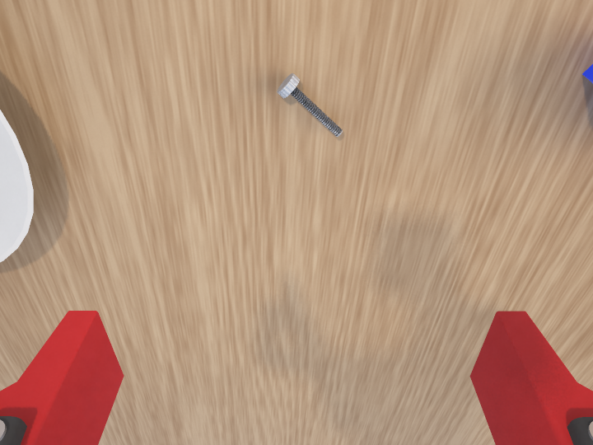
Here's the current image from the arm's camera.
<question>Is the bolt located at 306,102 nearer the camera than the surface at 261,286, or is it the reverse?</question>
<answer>The bolt located at 306,102 is the nearer one.</answer>
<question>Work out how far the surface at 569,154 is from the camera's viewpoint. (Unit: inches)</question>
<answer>Approximately 9.1 in.</answer>
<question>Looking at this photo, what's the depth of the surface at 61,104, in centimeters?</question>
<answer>I'd say 22.2 cm.</answer>
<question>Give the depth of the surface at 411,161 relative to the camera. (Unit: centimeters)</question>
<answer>The depth is 23.7 cm.</answer>
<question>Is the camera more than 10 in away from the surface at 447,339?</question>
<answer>Yes</answer>
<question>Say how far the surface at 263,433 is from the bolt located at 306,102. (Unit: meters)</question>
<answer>Just about 0.355 m.</answer>
